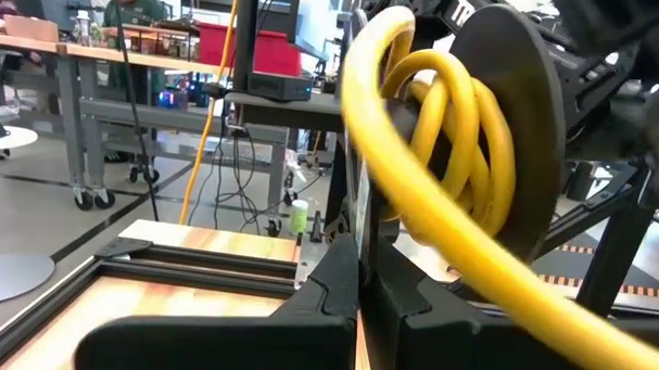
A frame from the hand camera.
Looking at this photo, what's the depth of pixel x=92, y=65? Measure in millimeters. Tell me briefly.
Pixel x=92, y=65 appears at a camera distance of 1974 mm.
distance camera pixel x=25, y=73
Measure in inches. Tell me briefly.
From the lens, pixel x=25, y=73 is about 101.6 in away.
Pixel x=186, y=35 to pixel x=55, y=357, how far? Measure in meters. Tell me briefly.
A straight line from pixel x=186, y=35 to pixel x=55, y=357 would be 1.995 m long.
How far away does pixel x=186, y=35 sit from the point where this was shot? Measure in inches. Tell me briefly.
The range from the camera to pixel x=186, y=35 is 78.2 in.
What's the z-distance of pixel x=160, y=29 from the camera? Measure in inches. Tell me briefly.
From the viewpoint of this photo, pixel x=160, y=29 is 79.0 in away.
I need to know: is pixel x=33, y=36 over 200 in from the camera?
No
